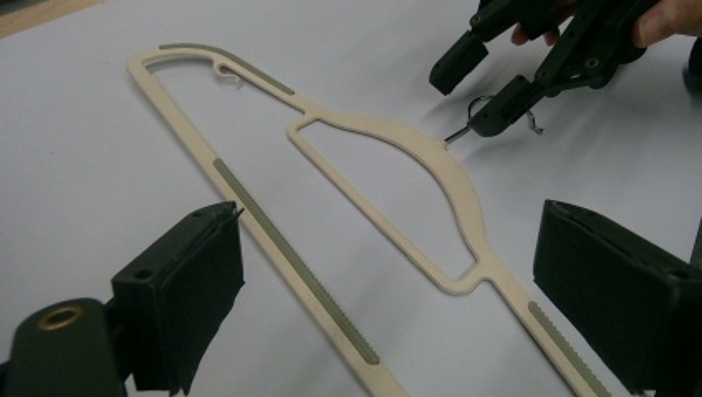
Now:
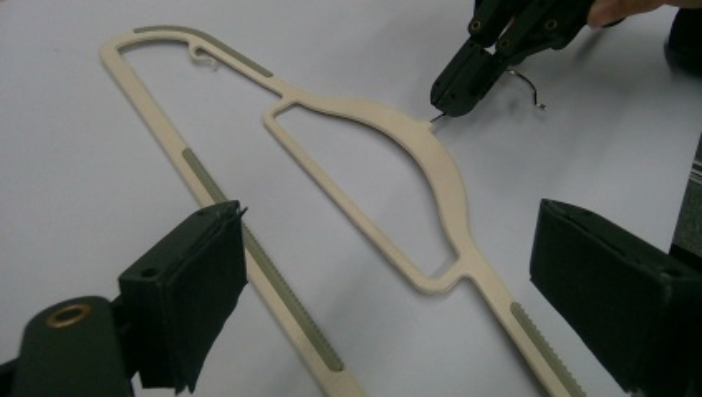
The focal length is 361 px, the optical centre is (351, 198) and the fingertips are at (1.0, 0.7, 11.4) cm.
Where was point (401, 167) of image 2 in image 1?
[418, 179]
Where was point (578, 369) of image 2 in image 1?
[597, 368]
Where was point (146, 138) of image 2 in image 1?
[177, 148]
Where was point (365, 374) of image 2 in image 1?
[397, 366]
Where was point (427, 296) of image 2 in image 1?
[454, 297]
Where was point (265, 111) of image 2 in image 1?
[289, 125]
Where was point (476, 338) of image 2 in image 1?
[500, 334]
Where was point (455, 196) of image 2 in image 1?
[473, 205]
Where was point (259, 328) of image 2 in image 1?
[286, 315]
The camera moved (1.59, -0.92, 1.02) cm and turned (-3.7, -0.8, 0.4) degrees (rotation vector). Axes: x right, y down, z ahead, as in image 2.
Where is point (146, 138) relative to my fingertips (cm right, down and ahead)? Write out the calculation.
Same point in image 1: (177, 148)
Lens distortion: small
With the camera's turn undone = (177, 148) rotated by (3.7, 0.8, -0.4) degrees = (181, 126)
Disparity in x = 181 - 146 = 35 px
Pixels from centre = 181 - 351 = -170 px
Depth = (focal length · move right - pixels from centre · move ahead) / disparity = (361 · 1.59 - (-170) · 1.02) / 35 = (573.99 - (-173.4)) / 35 = 747.39 / 35 = 21.4 cm
Right of the camera = (x - centre x) · depth / focal length = (146 - 351) · 21.4 / 361 = -12.2 cm
Down from the camera = (y - centre y) · depth / focal length = (138 - 198) · 21.4 / 361 = -3.6 cm
From the fingertips = (right, down, depth) - fingertips = (-12.2, -3.6, 21.4) - (1.0, 0.7, 11.4) = (-13.2, -4.3, 10.0) cm
Would closing now pinch that exact spot? no
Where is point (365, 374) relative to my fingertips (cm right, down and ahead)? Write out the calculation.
Same point in image 1: (397, 366)
Lens distortion: small
With the camera's turn undone = (397, 366) rotated by (3.7, 0.8, -0.4) degrees = (402, 338)
Disparity in x = 402 - 365 = 37 px
Pixels from centre = 402 - 351 = 51 px
Depth = (focal length · move right - pixels from centre · move ahead) / disparity = (361 · 1.59 - 51 · 1.02) / 37 = (573.99 - 52.02) / 37 = 521.97 / 37 = 14.1 cm
Right of the camera = (x - centre x) · depth / focal length = (365 - 351) · 14.1 / 361 = 0.5 cm
Down from the camera = (y - centre y) · depth / focal length = (374 - 198) · 14.1 / 361 = 6.9 cm
From the fingertips = (right, down, depth) - fingertips = (0.5, 6.9, 14.1) - (1.0, 0.7, 11.4) = (-0.5, 6.2, 2.7) cm
Would closing now pinch that exact spot? no
